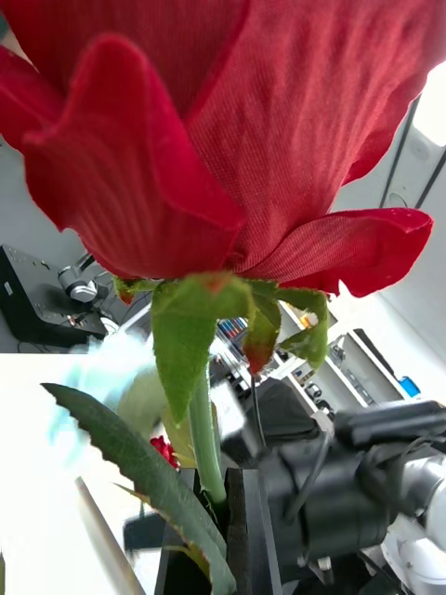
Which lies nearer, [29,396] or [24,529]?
[24,529]

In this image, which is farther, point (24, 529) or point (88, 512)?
point (88, 512)

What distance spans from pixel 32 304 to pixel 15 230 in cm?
111.9

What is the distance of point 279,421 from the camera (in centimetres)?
192.8

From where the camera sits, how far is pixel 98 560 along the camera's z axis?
1.705 feet

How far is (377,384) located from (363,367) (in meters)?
0.277

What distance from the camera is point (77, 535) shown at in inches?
20.35

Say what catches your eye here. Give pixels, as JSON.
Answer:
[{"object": "red fabric rose", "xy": [214, 129]}]

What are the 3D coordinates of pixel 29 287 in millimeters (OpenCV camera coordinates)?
(-1096, -57, 2074)

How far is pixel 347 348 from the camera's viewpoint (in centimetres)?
507.9

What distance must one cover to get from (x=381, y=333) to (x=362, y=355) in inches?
19.53

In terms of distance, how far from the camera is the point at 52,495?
1.731ft

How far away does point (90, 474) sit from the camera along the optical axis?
23.51 inches

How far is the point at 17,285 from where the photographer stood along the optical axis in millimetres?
2030

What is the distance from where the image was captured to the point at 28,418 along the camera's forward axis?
588mm

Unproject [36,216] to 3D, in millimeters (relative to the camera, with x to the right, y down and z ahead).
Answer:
(-1702, -755, 3347)

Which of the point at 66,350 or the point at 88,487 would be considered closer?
the point at 88,487

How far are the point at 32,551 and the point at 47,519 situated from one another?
0.049 meters
